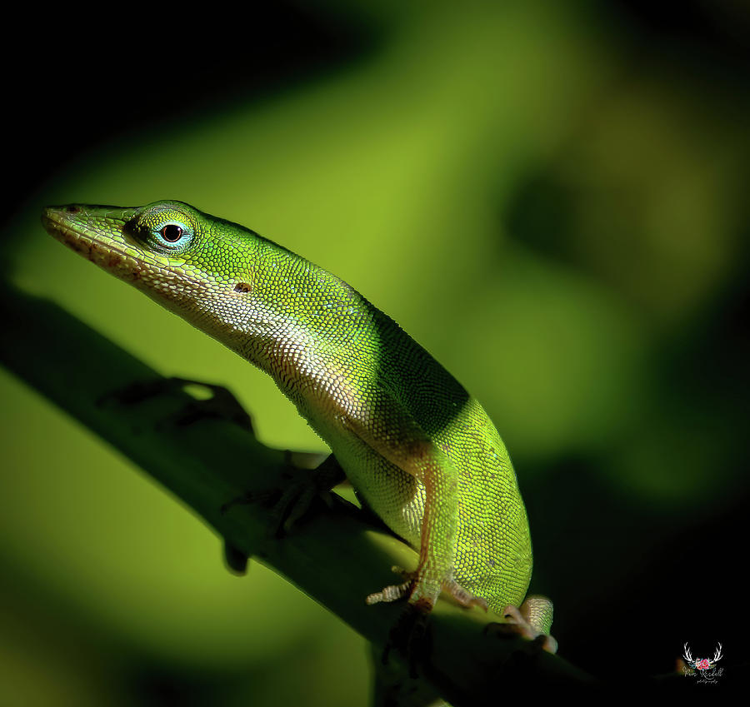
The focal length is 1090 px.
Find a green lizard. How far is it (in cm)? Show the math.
Pixel: (342, 392)
Endpoints: (72, 205), (551, 604)
Apparent size = √((551 - 72)² + (604 - 205)²) = 623 px
Real size ≈ 5.2 cm
Distance from the camera = focal length · real size / apparent size = 1090 · 5.2 / 623 = 9.1 cm
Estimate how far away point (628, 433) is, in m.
0.09
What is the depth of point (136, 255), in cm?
8.7
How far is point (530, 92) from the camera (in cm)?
10.5
